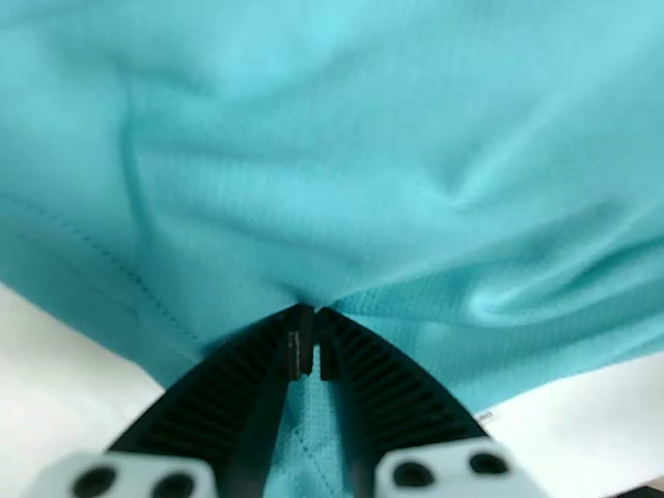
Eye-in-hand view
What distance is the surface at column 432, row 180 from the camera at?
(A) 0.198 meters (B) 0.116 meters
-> (B)
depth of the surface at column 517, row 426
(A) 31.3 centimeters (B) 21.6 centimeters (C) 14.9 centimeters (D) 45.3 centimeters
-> (C)
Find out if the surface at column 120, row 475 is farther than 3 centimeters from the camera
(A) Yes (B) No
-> (A)
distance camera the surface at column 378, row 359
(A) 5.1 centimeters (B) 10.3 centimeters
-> (B)
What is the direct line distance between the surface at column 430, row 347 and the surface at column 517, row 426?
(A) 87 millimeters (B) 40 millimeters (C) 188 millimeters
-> (B)
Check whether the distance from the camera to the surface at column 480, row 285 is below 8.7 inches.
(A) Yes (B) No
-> (A)
